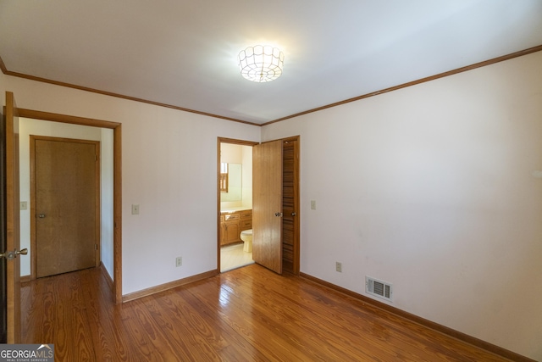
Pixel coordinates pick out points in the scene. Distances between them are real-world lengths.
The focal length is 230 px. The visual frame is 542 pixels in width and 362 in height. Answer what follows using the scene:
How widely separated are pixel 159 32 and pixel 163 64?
437mm

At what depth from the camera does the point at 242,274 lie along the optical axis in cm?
342

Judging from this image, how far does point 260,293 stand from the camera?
9.23 feet

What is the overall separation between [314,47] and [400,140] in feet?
4.45

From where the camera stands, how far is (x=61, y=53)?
1.76m

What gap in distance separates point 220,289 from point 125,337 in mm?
1115

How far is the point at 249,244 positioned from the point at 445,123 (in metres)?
3.64

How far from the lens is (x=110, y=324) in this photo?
7.16 ft

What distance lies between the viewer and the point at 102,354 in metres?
1.80

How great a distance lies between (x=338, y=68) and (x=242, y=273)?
2981 mm

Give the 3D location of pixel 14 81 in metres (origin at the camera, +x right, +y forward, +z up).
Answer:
(-2.34, 2.07, 0.90)

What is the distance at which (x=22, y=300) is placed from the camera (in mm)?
2566

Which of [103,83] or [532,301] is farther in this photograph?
[103,83]

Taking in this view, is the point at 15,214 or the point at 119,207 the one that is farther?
the point at 119,207

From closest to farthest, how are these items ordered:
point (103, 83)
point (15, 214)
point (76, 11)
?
point (76, 11), point (15, 214), point (103, 83)

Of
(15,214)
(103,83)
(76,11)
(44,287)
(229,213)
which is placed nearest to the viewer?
(76,11)

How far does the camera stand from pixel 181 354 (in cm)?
182

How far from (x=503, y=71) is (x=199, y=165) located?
3.25m

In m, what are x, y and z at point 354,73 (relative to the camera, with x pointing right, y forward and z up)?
(0.76, 2.08, 0.98)

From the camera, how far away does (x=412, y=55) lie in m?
1.79

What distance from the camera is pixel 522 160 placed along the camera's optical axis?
67.9 inches

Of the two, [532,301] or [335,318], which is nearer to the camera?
[532,301]

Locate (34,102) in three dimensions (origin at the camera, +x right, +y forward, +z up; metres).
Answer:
(-2.24, 2.15, 0.75)
